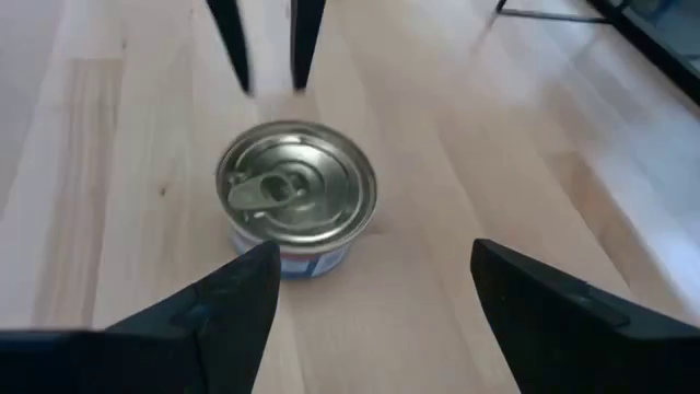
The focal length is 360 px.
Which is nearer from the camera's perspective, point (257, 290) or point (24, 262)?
point (257, 290)

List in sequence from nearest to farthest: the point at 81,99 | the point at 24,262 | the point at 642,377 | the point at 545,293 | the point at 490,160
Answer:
the point at 642,377 < the point at 545,293 < the point at 24,262 < the point at 81,99 < the point at 490,160

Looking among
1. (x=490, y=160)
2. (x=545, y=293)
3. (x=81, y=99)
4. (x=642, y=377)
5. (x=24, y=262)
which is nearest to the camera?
(x=642, y=377)

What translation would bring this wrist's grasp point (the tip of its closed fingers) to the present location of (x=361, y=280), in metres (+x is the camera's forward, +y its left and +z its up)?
(0.101, 0.002, -0.031)

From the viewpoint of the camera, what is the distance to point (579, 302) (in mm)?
68

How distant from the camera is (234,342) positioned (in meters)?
0.07

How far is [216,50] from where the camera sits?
298 millimetres

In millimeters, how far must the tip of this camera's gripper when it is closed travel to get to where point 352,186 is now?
82

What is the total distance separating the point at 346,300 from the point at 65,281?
145mm

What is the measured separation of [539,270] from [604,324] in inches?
0.85

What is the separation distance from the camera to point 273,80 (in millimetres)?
291

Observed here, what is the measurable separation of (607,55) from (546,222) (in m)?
0.32

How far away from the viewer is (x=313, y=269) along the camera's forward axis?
0.643 ft

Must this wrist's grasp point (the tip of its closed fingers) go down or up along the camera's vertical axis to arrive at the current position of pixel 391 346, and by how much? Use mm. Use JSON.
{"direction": "down", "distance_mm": 63}

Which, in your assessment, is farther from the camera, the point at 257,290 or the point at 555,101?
the point at 555,101

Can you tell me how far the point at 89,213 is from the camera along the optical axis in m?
0.20

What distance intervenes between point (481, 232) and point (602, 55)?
359 millimetres

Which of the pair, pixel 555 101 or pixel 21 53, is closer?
pixel 21 53

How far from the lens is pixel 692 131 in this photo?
1.260ft

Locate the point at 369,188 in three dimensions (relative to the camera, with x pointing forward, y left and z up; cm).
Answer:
(18.8, -1.1, 0.4)

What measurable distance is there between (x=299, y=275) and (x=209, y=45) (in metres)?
0.22

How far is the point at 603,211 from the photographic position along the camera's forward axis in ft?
0.94

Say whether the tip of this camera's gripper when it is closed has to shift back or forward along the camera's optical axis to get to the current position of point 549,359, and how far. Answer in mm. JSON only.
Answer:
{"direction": "back", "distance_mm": 30}

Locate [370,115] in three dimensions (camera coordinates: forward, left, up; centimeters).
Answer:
(29.2, -1.8, 6.6)

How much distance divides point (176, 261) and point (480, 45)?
1.221 feet

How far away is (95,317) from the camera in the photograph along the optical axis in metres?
0.17

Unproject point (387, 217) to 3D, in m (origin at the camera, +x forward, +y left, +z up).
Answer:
(0.240, -0.027, -0.014)
